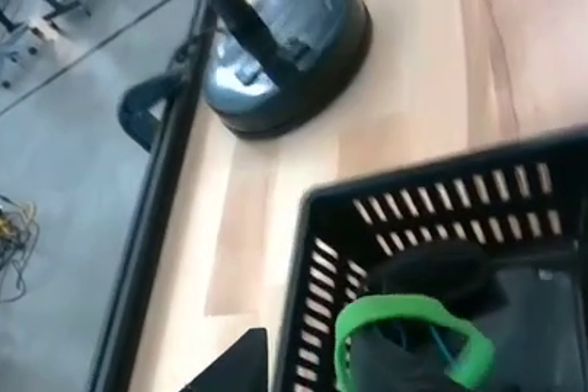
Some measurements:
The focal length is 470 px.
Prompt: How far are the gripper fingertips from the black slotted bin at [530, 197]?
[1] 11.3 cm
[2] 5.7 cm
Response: 1

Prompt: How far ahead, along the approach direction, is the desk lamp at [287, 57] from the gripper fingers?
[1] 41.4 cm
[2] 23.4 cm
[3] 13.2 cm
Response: 2

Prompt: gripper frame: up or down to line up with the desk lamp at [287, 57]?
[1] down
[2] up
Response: 2

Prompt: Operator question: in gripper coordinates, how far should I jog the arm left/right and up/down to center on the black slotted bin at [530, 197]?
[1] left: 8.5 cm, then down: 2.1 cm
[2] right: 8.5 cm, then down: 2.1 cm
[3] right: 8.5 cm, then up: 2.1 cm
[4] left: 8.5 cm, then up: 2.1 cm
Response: 3

